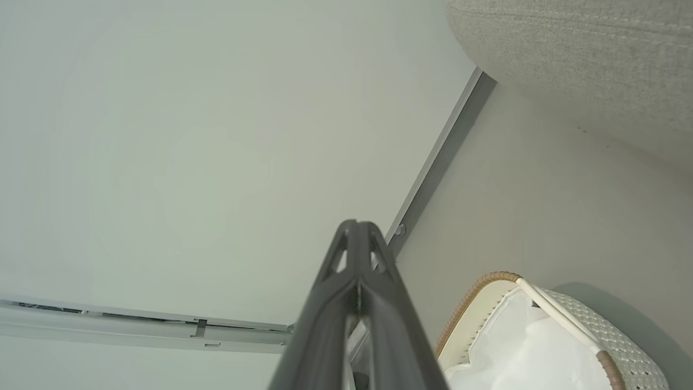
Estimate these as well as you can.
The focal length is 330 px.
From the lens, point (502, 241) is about 61 centimeters away.
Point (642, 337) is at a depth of 38 centimeters.
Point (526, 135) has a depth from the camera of 62 centimeters.
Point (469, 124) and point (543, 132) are 21 centimeters apart.
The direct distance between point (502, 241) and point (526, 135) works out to 20 centimeters.
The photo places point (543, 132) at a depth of 59 centimeters.
